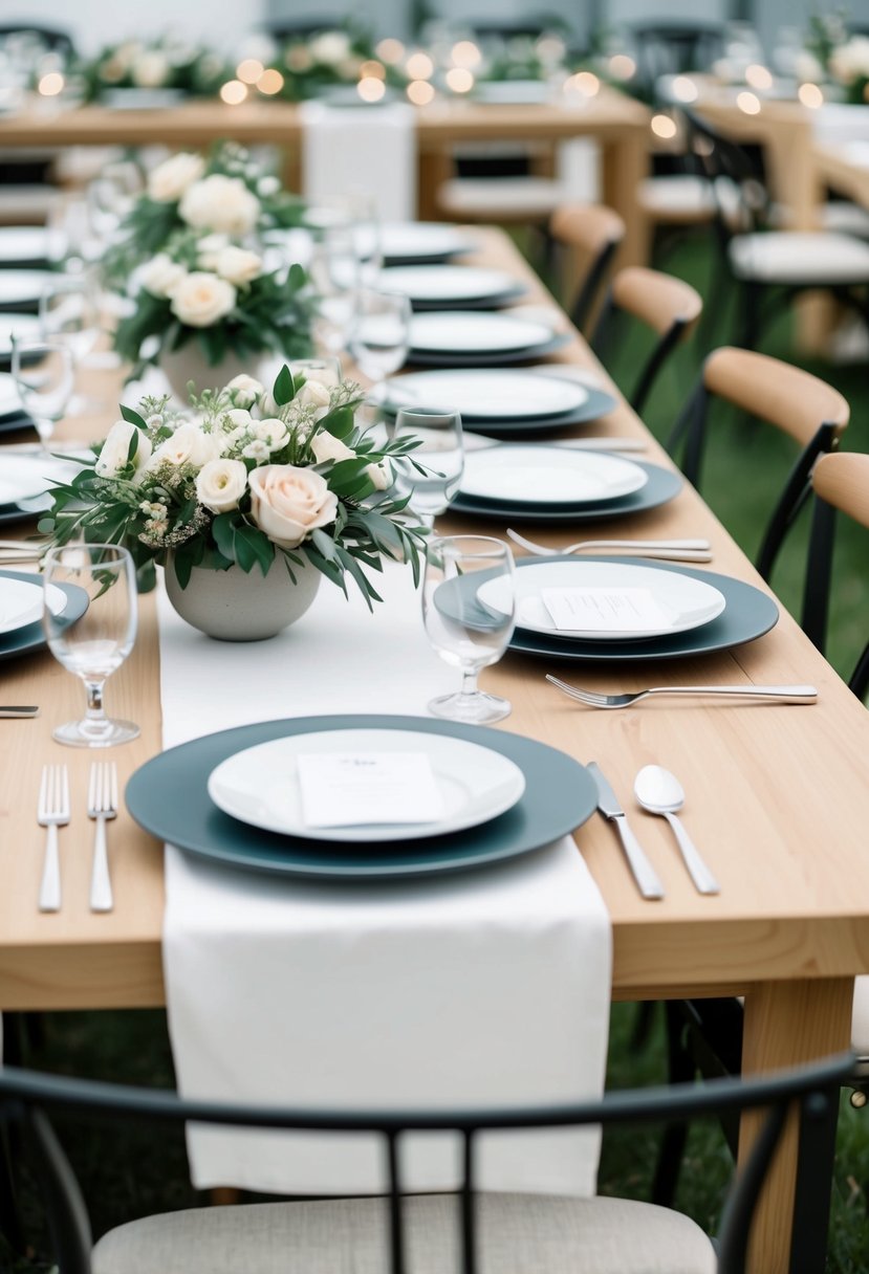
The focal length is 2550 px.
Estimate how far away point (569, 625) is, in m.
2.102
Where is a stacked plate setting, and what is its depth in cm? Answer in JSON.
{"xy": [272, 815], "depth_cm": 174.7}
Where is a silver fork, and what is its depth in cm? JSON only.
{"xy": [725, 690], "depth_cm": 203.7}
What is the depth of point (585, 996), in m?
1.700
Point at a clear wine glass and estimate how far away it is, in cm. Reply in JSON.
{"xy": [90, 631], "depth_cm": 189.4}
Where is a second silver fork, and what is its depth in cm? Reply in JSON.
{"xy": [100, 815], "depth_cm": 181.9}
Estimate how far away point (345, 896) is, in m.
1.709
